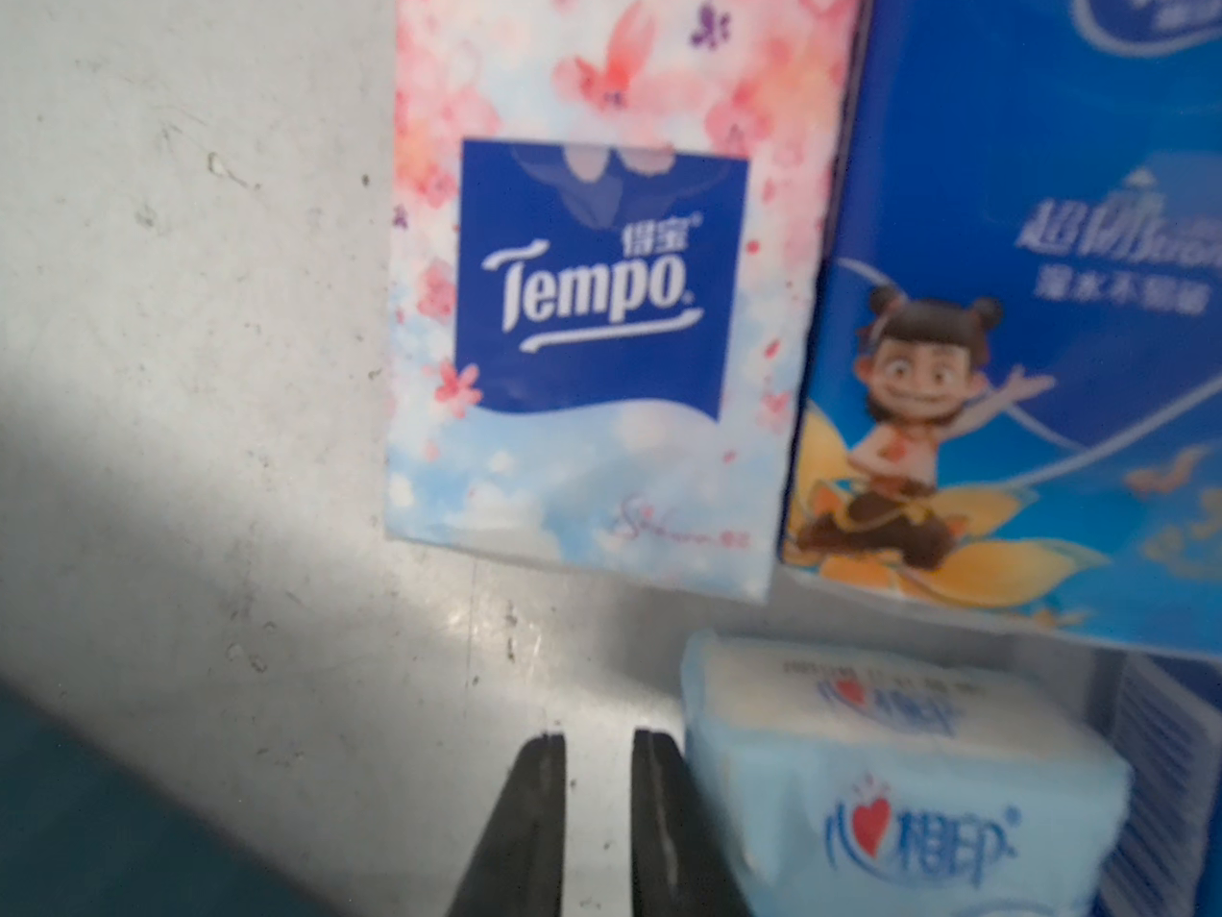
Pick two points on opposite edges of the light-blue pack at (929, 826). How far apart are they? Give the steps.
Real size: about 4.6 cm
Edges: (706, 801), (1109, 847)
Apparent size = sqrt((1109 - 706)^2 + (847 - 801)^2) = 406 px
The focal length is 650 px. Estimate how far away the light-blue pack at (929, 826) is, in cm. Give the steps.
Distance from the camera = focal length * real size / apparent size = 650 * 4.6 / 406 = 7.4 cm
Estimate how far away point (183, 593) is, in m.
0.12
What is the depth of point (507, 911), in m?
0.06
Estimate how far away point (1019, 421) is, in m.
0.07
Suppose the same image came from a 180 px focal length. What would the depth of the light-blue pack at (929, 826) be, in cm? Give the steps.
Distance from the camera = focal length * real size / apparent size = 180 * 4.6 / 406 = 2.0 cm
